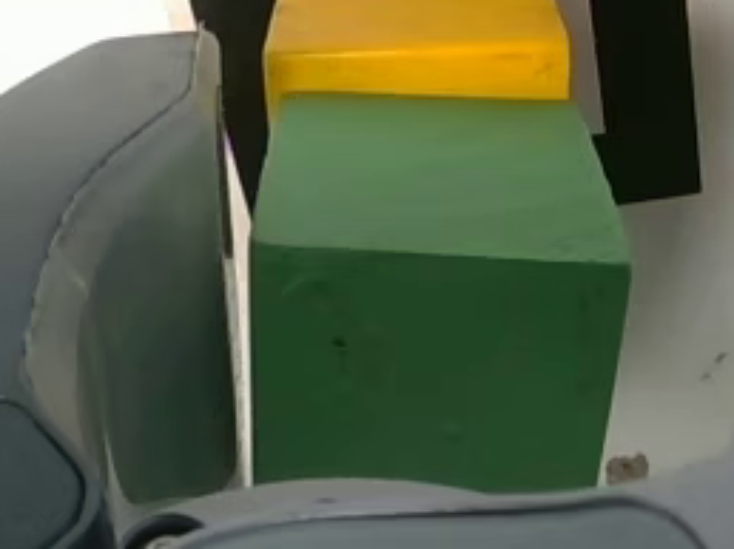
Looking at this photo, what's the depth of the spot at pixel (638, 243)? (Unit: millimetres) ~257mm.
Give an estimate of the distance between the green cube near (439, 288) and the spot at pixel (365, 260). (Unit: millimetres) ~8mm.
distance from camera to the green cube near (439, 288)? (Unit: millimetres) ~119mm.
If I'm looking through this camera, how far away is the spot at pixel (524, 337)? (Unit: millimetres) ~121mm.
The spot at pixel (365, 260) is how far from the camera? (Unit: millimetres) ~118mm.
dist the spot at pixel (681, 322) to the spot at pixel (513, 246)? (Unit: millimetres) ~161mm.
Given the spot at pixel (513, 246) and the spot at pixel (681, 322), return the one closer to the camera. The spot at pixel (513, 246).
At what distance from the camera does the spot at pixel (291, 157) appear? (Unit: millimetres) ~133mm.
